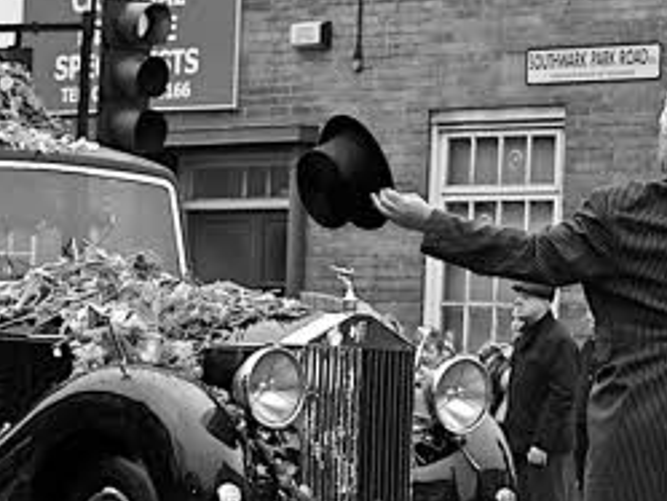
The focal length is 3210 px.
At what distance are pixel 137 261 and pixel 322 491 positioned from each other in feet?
5.75

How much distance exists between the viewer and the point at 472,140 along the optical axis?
2469cm

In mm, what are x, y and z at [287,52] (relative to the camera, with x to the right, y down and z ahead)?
(-363, -1584, 25694)

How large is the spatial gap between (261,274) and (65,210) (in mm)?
10888

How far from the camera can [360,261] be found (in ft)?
82.7

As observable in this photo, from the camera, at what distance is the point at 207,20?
85.8ft

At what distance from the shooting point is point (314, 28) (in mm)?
25362

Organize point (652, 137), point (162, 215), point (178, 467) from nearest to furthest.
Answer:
1. point (178, 467)
2. point (162, 215)
3. point (652, 137)

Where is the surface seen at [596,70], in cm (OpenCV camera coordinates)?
(192, -132, 2373)

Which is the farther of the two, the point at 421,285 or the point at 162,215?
the point at 421,285

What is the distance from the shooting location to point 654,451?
9009 millimetres

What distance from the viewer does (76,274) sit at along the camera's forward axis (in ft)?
47.7

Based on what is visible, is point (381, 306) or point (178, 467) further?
point (381, 306)

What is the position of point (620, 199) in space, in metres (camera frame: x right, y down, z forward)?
(0.81, -0.14, 9.15)

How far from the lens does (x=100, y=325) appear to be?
14.0m

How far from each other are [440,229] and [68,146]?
6696mm

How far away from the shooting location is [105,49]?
1950cm

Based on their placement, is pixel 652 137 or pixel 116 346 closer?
pixel 116 346

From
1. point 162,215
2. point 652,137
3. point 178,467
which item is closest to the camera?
point 178,467

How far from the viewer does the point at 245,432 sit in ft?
43.7

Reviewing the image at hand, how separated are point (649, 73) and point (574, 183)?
39.4 inches

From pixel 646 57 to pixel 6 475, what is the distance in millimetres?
10492

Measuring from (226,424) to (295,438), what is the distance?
366mm
